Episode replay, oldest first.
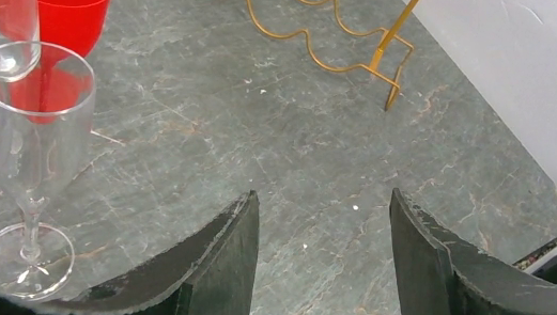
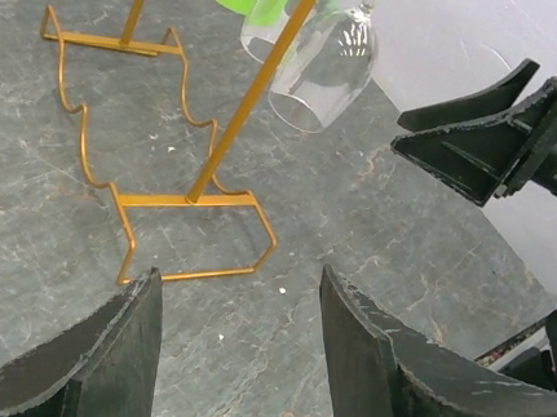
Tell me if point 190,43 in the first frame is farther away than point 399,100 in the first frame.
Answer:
No.
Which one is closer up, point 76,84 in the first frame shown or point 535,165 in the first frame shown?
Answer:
Point 76,84 in the first frame shown.
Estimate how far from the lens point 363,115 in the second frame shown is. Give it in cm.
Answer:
91.2cm.
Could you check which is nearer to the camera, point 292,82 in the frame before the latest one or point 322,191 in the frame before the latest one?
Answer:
Point 322,191 in the frame before the latest one.
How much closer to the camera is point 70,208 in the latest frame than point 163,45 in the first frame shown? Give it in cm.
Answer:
11.3cm.
